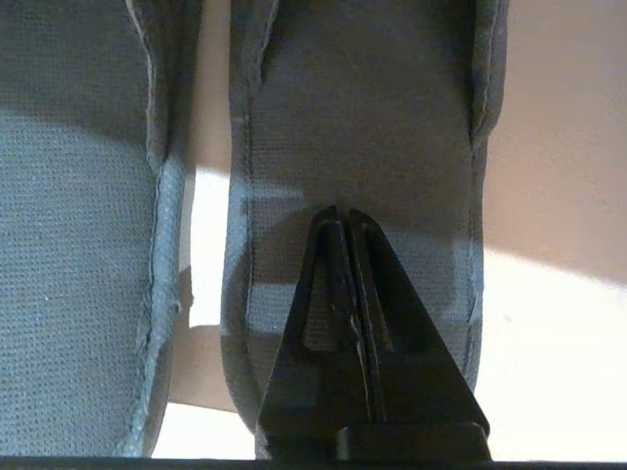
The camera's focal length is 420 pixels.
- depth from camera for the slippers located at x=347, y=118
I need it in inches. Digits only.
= 5.5
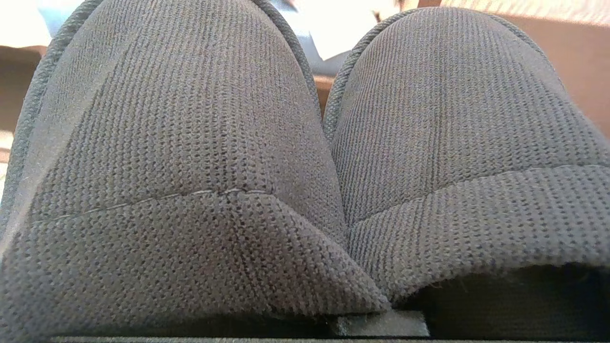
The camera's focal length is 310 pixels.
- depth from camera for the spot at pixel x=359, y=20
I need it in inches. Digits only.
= 23.9
